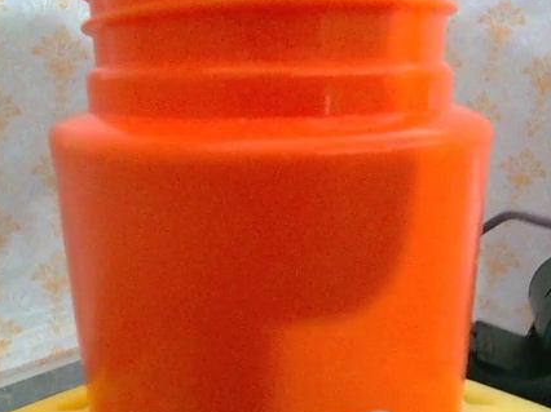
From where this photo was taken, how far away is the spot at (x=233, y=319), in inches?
about 1.9 inches

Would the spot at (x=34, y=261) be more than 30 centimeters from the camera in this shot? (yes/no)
yes

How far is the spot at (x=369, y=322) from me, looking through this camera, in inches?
about 2.0 inches

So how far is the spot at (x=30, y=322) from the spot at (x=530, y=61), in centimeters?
about 68.5 centimeters

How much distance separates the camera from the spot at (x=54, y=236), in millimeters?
about 582 millimeters

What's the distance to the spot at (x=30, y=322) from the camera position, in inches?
about 23.0 inches

